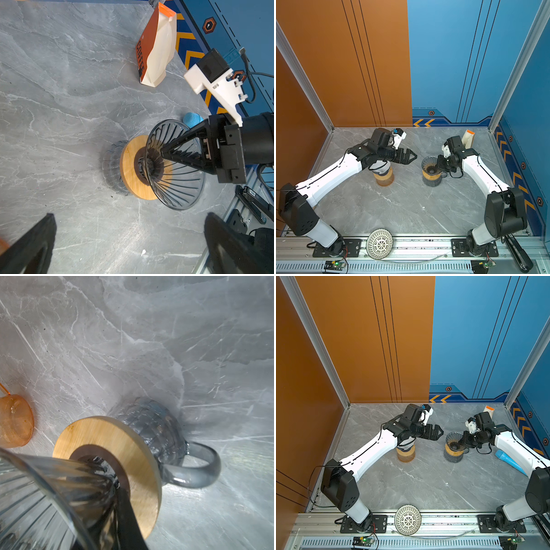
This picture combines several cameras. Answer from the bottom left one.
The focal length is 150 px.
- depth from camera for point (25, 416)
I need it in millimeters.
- Its depth is about 286 mm.
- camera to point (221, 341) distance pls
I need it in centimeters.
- About 17.9 cm from the camera.
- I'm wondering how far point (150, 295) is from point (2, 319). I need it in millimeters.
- They're about 330 mm apart.
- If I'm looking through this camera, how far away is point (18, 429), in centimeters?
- About 28.7 cm from the camera.
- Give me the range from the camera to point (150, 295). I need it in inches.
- The depth is 7.6 in.
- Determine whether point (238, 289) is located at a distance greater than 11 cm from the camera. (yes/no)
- yes
